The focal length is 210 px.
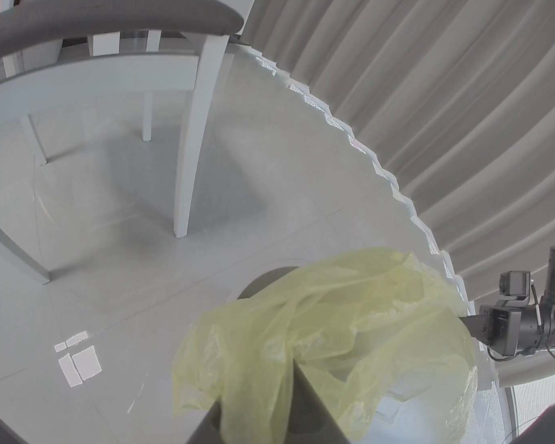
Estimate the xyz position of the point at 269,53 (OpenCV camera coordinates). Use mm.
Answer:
(-46, -1384, 1469)

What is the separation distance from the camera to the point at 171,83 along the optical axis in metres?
0.19

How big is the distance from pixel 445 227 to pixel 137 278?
1427 mm

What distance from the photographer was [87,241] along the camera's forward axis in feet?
1.22

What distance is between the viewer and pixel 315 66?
129.8 cm

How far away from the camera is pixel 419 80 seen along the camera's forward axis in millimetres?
886

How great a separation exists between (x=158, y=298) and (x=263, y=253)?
28.9 cm

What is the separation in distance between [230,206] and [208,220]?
0.08 m

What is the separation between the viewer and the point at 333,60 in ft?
3.79

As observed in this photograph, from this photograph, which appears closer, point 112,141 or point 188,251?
point 188,251

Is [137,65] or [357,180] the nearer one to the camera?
[137,65]

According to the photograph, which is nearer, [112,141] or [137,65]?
[137,65]

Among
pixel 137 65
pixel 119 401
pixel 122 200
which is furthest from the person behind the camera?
pixel 122 200

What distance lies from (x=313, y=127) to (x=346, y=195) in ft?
1.60

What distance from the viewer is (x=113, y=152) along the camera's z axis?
0.52 meters

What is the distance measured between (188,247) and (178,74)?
387mm

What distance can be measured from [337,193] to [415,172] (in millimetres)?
592

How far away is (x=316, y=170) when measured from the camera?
0.90m

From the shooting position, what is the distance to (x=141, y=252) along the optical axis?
0.42 meters

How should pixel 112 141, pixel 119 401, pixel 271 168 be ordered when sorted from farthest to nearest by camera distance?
pixel 271 168
pixel 112 141
pixel 119 401

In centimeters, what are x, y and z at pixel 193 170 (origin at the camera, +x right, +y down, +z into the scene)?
(-13.7, -8.8, 33.0)

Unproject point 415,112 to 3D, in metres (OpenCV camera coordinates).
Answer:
(0.779, -0.630, 1.002)

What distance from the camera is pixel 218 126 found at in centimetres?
78.8
